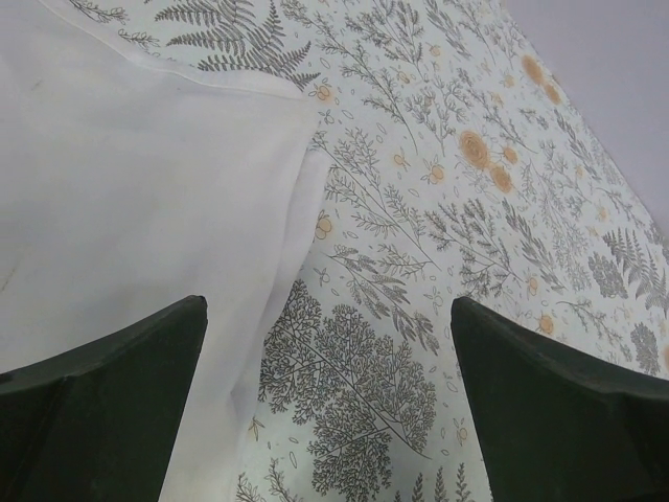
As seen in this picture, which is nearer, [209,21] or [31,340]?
[31,340]

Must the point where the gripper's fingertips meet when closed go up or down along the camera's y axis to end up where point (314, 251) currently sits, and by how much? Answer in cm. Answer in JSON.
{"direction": "up", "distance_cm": 2.2}

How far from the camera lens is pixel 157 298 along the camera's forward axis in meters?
0.188

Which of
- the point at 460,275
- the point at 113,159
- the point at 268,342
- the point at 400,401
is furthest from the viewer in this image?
the point at 460,275

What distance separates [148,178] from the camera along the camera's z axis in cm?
20.0

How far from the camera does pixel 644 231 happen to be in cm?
53.3

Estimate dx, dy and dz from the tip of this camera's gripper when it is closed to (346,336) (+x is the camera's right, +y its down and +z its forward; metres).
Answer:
(0.010, 0.032, 0.107)

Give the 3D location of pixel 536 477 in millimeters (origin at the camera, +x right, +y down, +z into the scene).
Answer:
(44, 49, 89)

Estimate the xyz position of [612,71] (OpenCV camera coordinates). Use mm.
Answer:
(335, -225, 489)

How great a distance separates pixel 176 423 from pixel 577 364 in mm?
112

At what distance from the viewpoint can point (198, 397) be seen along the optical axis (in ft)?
0.611

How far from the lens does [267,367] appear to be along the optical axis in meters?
0.225

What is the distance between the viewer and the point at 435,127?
364mm

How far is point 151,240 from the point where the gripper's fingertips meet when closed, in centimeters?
9.9

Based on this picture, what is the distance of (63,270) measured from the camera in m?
0.171

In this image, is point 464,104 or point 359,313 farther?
point 464,104

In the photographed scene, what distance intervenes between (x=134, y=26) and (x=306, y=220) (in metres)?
0.158

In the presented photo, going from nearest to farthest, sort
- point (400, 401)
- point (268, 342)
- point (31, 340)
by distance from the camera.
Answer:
1. point (31, 340)
2. point (268, 342)
3. point (400, 401)

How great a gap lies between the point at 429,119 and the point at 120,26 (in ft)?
0.804

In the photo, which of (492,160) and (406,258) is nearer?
(406,258)

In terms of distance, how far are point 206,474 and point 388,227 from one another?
0.637ft

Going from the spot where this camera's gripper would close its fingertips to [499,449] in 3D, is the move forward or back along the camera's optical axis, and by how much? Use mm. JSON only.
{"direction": "back", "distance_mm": 40}

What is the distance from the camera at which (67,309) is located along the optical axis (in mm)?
168

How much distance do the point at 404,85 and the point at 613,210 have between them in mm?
334

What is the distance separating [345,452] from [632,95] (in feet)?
1.771

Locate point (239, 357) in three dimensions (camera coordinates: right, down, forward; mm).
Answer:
(-49, 51, 204)

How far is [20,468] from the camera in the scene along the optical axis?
0.211 feet
